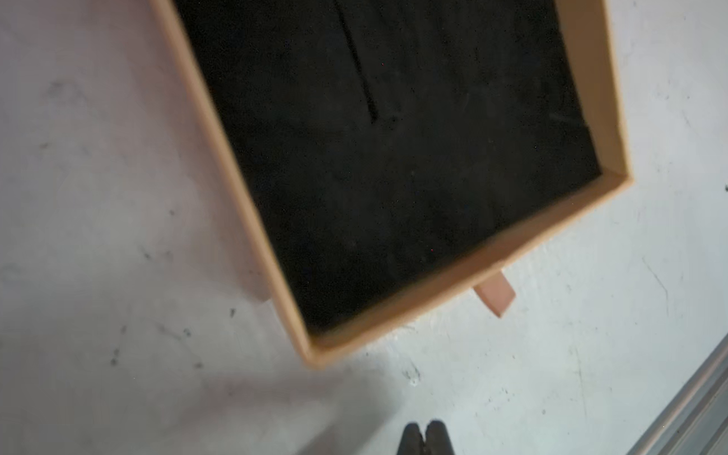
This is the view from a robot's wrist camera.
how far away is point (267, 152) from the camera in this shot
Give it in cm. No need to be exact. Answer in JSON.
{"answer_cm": 8}

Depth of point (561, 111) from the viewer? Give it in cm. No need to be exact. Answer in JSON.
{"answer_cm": 10}

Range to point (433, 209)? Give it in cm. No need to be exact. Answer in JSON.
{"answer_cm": 9}

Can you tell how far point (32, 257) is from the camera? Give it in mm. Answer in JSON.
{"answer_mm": 76}

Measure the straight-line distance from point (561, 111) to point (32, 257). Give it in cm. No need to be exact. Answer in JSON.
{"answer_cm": 12}

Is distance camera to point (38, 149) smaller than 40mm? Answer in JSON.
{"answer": false}

